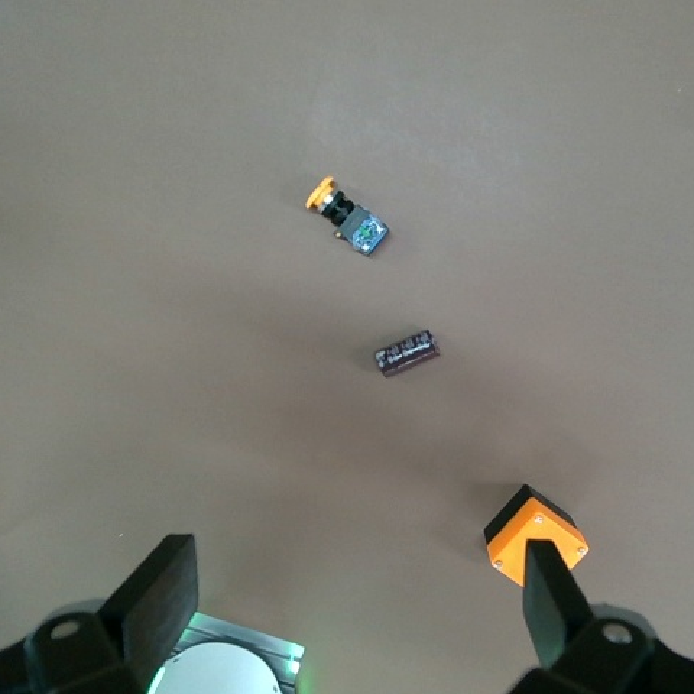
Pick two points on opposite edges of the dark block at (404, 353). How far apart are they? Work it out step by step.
True size ≈ 6.4 cm
Edges: (377, 366), (434, 341)
Apparent size = √((434 - 377)² + (366 - 341)²) = 62 px
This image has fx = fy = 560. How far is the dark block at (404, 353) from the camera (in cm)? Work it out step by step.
Distance = focal length · true size / apparent size = 560 · 6.4 / 62 = 57.8 cm
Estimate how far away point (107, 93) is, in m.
0.536
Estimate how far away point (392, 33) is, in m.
0.523
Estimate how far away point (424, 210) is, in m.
0.560
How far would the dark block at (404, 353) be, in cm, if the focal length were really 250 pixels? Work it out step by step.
Distance = focal length · true size / apparent size = 250 · 6.4 / 62 = 25.8 cm
